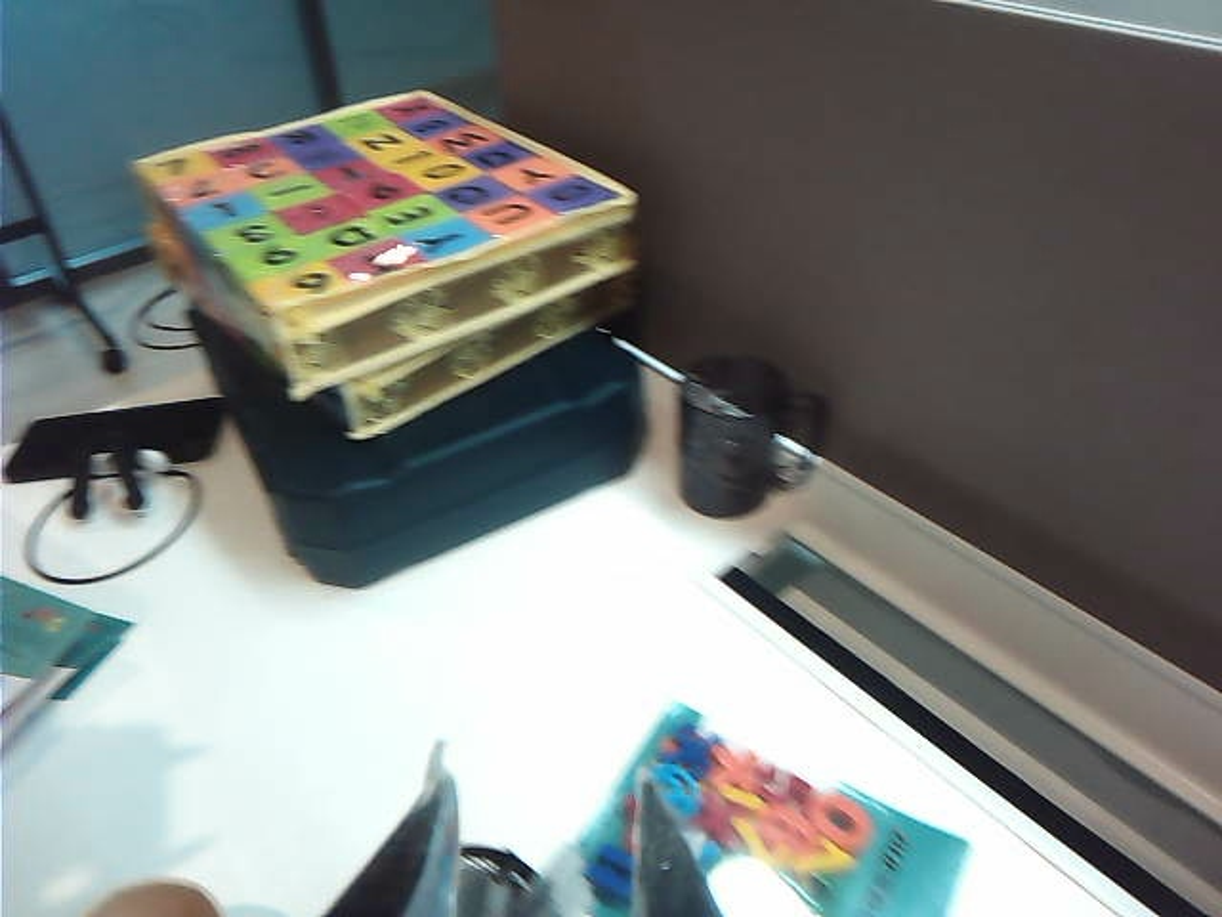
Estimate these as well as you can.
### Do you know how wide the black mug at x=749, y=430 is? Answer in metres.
0.102 m.

